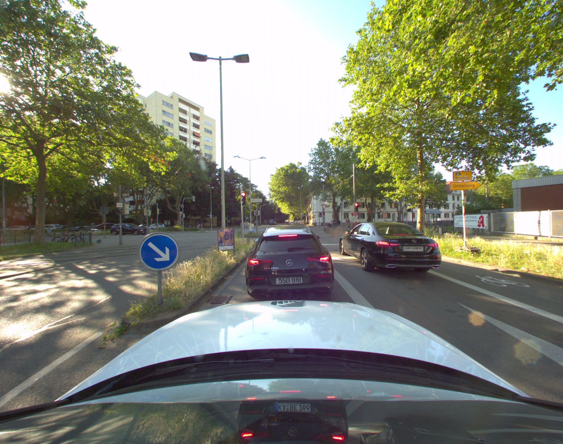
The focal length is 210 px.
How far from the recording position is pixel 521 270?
5.93 meters

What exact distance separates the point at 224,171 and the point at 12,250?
1460cm

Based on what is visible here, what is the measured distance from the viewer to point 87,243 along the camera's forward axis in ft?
51.2

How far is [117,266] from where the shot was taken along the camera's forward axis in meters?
8.11

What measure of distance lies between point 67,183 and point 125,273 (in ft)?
62.7

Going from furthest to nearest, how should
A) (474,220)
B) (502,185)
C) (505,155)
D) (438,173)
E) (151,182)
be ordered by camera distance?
(502,185)
(438,173)
(151,182)
(474,220)
(505,155)

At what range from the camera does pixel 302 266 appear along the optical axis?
3.63 m

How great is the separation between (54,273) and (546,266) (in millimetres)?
14823

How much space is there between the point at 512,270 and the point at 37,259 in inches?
736

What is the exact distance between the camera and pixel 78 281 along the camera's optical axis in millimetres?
6058

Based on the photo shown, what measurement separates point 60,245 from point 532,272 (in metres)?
23.4

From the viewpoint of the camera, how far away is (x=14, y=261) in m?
9.60

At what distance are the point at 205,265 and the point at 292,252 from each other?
128 inches

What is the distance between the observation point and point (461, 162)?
15.6 m

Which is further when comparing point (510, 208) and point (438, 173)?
point (438, 173)

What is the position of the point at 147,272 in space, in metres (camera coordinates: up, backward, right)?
(-1.67, -6.90, -4.54)

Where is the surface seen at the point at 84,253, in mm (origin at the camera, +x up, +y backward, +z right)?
(-1834, -11952, -11393)

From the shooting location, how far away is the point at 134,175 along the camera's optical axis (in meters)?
18.7

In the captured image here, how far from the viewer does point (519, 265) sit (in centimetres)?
621

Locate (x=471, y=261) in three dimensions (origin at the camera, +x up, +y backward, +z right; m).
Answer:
(-1.40, -7.36, 6.50)

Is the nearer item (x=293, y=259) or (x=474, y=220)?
(x=293, y=259)

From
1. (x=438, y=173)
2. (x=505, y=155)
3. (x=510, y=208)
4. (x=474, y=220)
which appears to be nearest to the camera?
(x=505, y=155)

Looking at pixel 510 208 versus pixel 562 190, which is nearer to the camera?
pixel 562 190
